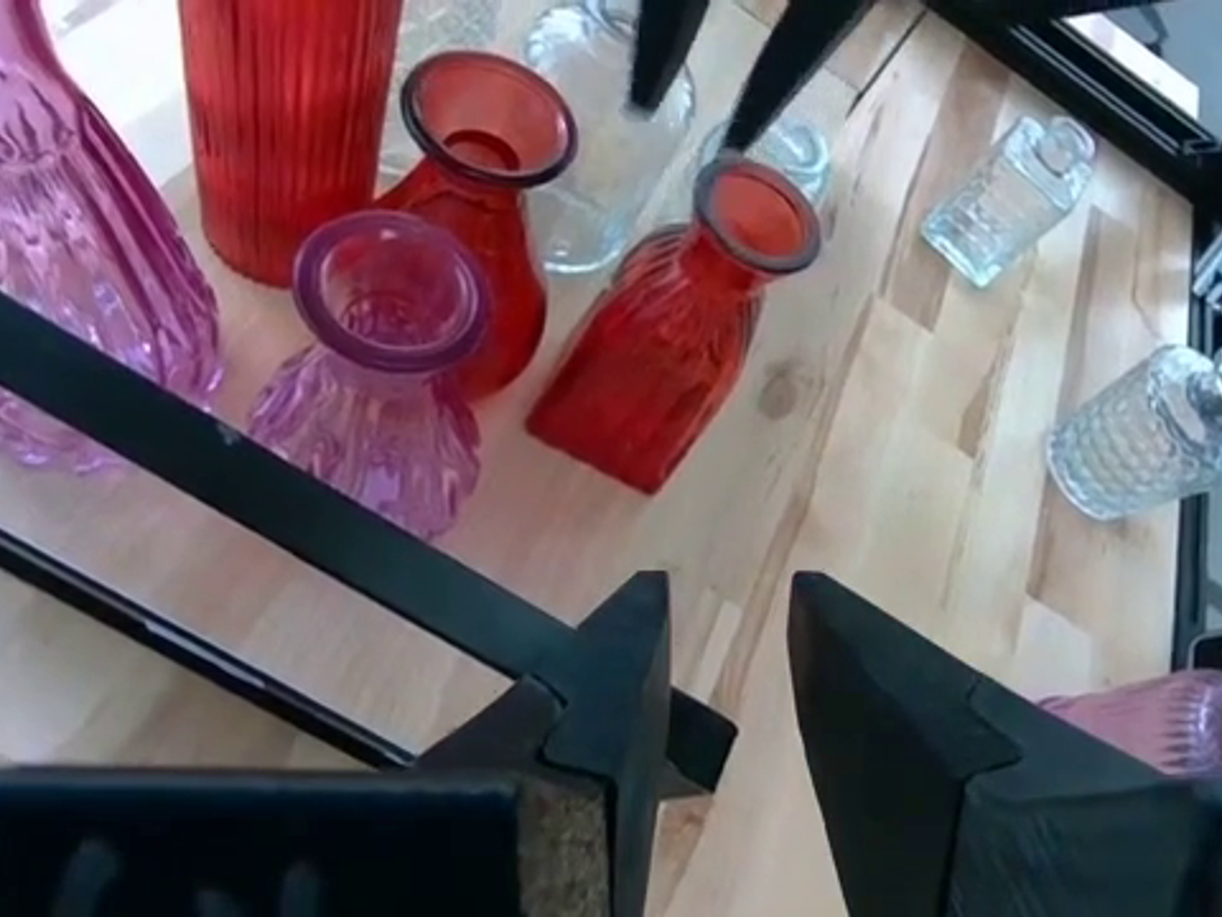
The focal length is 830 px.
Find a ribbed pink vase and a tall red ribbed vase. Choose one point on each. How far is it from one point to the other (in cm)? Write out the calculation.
Ribbed pink vase: at (1195, 722), depth ≈ 28.7 cm
Tall red ribbed vase: at (288, 59), depth ≈ 19.7 cm
Difference in the image plane ≈ 33.5 cm
Depth difference = 28.7 - 19.7 = 9.0 cm
Total distance = √(difference in the image plane² + depth difference²) = √(33.5² + 9.0²) = 34.7 cm
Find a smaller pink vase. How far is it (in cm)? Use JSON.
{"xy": [362, 416], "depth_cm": 18.2}
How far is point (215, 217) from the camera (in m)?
0.250
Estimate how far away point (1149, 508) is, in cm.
43.9
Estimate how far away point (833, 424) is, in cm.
40.4
